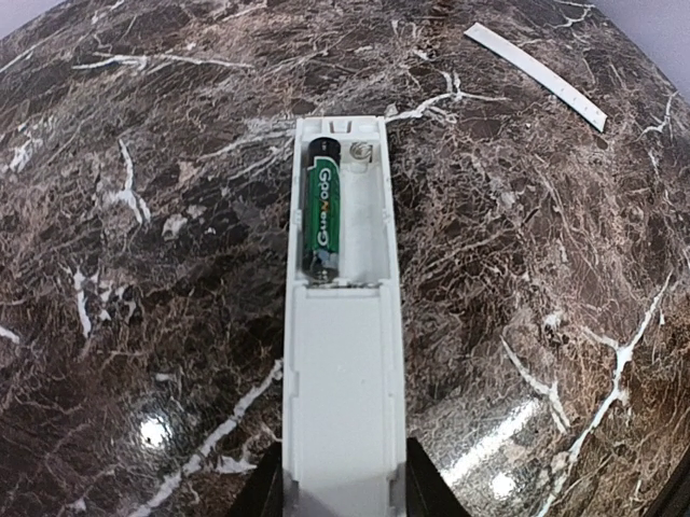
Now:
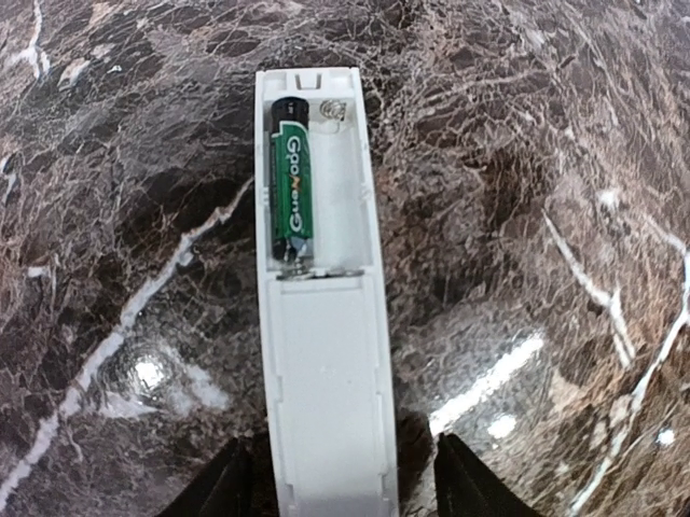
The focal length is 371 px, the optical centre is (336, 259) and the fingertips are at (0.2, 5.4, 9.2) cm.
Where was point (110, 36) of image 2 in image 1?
[200, 198]
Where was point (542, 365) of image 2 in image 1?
[498, 434]
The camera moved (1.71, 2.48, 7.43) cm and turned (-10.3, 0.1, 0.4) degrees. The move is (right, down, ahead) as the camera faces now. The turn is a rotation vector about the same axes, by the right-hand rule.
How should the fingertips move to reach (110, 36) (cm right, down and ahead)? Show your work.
Match in image 1: (200, 198)
Lens distortion: too large to triangulate
Depth ~ 11.5 cm
Right of the camera ~ -9.5 cm
Down from the camera ~ -9.4 cm
From the fingertips = (right, down, depth) - fingertips = (-9.5, -9.4, 11.5) - (0.2, 5.4, 9.2) = (-9.7, -14.8, 2.3) cm
Is that point where the fingertips would close? no
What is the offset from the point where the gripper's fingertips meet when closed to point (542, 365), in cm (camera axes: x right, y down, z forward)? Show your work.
Match in image 1: (498, 434)
Lens distortion: too large to triangulate
Depth ~ 10.7 cm
Right of the camera ~ 6.9 cm
Down from the camera ~ 3.5 cm
From the fingertips = (right, down, depth) - fingertips = (6.9, 3.5, 10.7) - (0.2, 5.4, 9.2) = (6.7, -1.9, 1.5) cm
Is that point where the fingertips would close? no
